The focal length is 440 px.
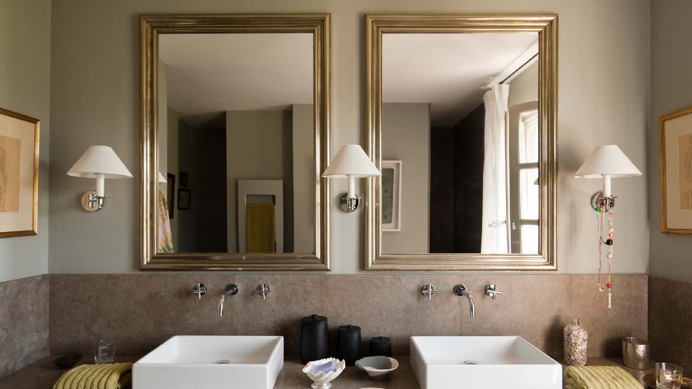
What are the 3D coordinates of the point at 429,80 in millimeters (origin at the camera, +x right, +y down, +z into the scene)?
(371, -506, 1959)

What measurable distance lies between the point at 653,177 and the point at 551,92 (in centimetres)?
58

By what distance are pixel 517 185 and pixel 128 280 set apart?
69.5 inches

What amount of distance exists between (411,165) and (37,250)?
1.65 metres

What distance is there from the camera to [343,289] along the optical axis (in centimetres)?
193

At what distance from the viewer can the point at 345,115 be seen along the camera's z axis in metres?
1.96

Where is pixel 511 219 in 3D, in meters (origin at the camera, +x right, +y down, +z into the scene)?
(0.73, 0.11, 1.96)

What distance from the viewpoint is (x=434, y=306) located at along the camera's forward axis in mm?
1937

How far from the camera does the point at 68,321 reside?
6.35 ft

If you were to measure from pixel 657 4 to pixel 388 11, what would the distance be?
3.84 feet

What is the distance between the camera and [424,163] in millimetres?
1961

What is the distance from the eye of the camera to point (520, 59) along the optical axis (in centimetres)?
197

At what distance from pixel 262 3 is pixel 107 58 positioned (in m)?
0.73

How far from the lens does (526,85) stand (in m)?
1.97

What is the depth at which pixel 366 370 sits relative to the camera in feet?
5.32

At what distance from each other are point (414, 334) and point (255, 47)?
1445 mm

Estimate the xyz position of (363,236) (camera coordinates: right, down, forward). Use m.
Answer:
(0.08, 0.18, 1.95)

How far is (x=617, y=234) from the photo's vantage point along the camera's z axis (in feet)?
6.45
